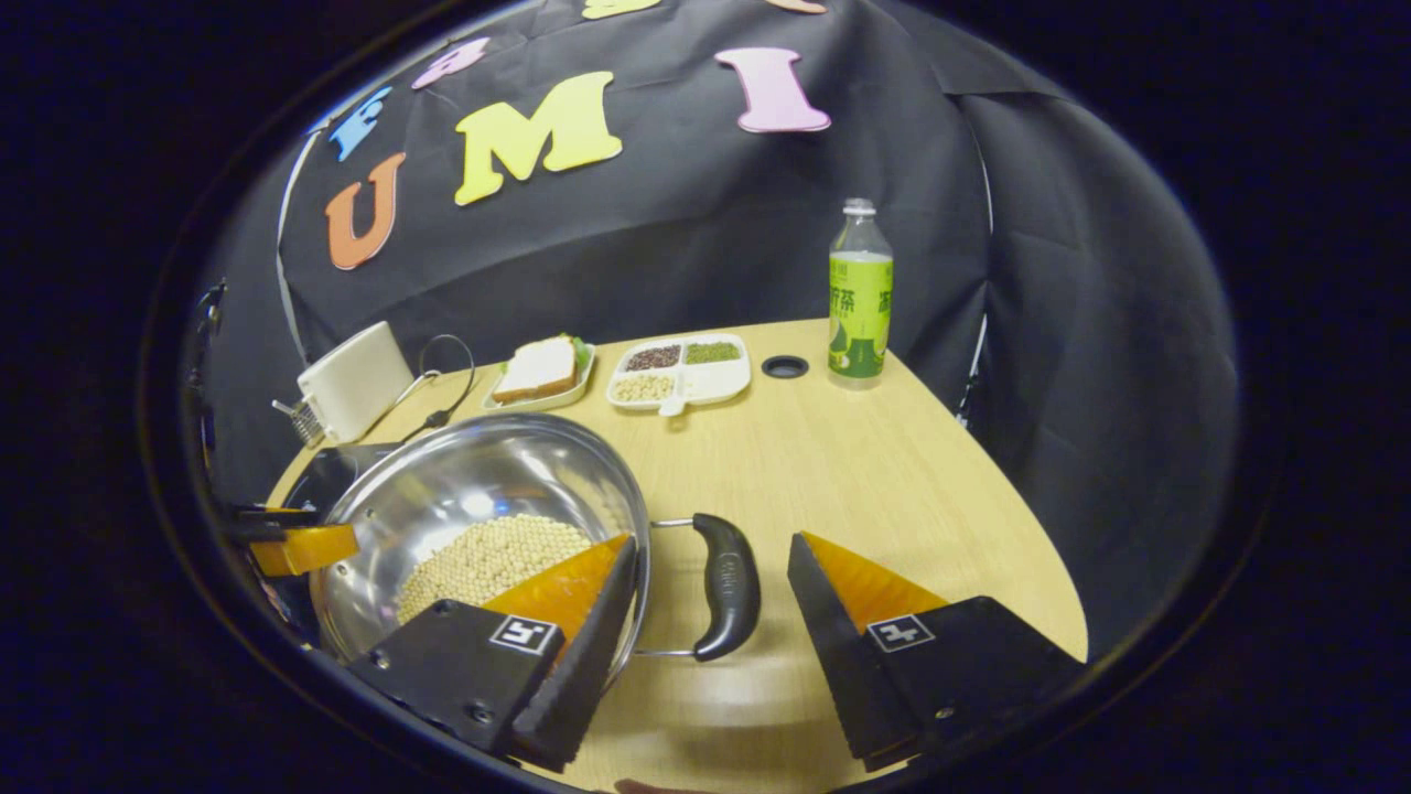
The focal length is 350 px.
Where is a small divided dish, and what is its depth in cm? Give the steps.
Position in the image: (698, 384)
Opposite edges: (608, 385), (749, 365)
Size in the image = √((749 - 608)² + (385 - 365)²) = 142 px
Physical size ≈ 16.6 cm
Depth = focal length × physical size / size in the image = 350 × 16.6 / 142 = 40.9 cm
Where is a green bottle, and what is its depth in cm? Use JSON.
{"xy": [860, 257], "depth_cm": 26.4}
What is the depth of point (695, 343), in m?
0.477
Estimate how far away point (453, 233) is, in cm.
51.5
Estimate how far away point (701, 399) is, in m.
0.352
